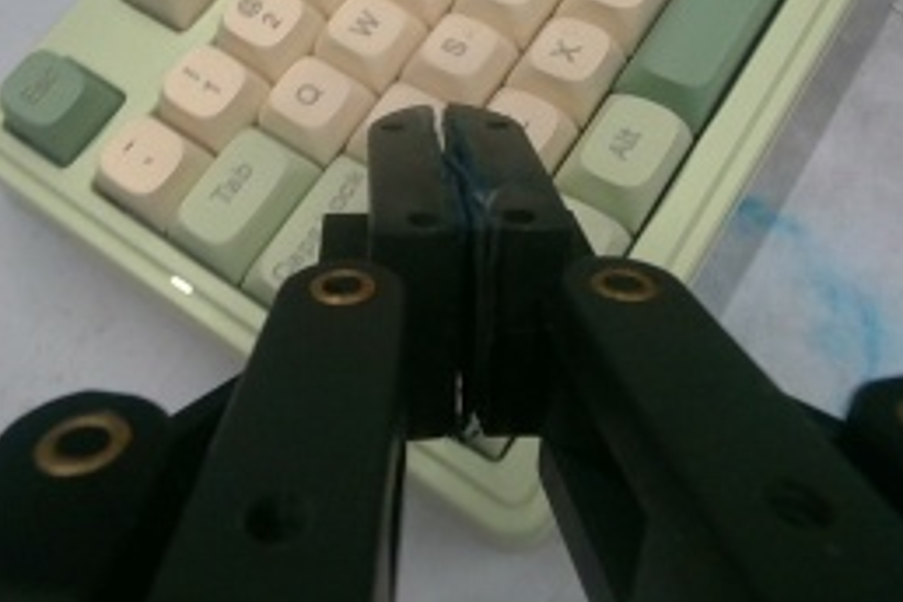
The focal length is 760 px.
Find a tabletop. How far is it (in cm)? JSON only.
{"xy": [813, 274], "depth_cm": 14.9}
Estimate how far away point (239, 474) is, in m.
0.055
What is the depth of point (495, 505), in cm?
12.4
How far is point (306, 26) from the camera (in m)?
0.154
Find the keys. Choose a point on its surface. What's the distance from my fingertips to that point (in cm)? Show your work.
Where the fingertips would meet: pixel (433, 188), depth ≈ 10.8 cm
Keys: pixel (428, 47), depth ≈ 14.9 cm
Forward = object depth - fingertip depth = 14.9 - 10.8 = 4.1 cm
Right of the fingertips ≈ 0.1 cm
Down from the fingertips ≈ -3.0 cm
Distance = √(forward² + right² + down²) = √(4.1² + 0.1² + (-3.0)²) = 5.1 cm
